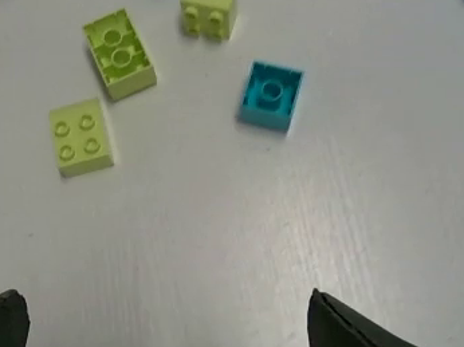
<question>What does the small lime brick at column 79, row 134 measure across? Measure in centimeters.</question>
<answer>About 3.3 cm across.</answer>
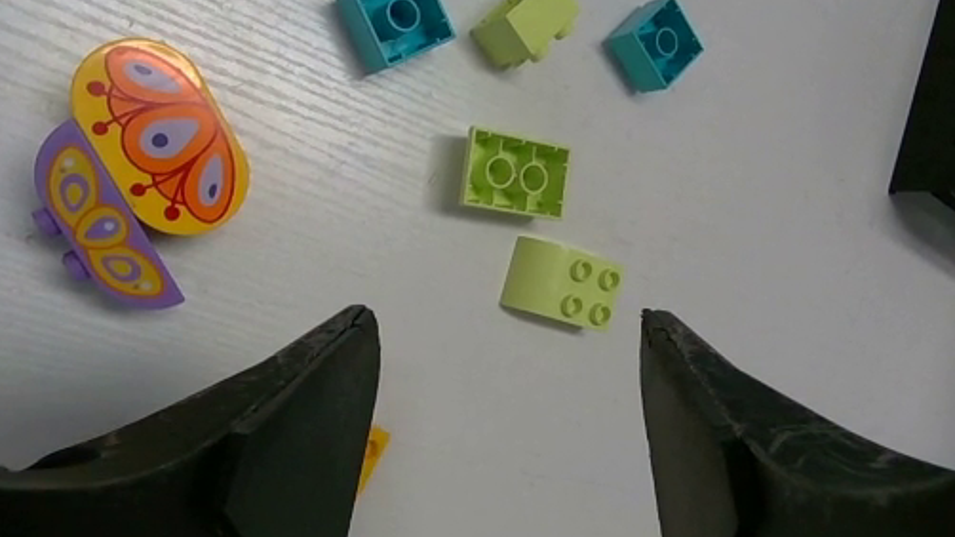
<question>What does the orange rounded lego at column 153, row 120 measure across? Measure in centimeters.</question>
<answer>About 3.7 cm across.</answer>
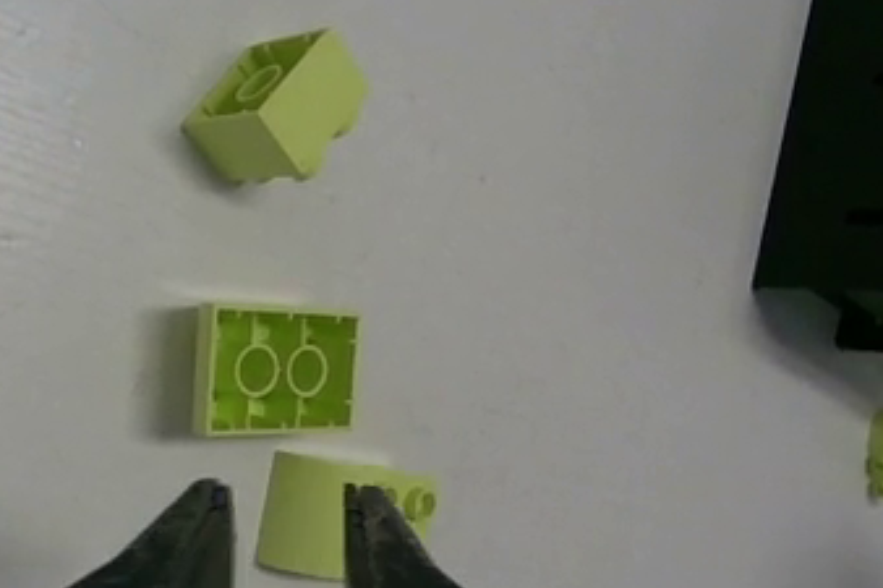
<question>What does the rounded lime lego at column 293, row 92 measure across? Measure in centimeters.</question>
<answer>About 4.3 cm across.</answer>
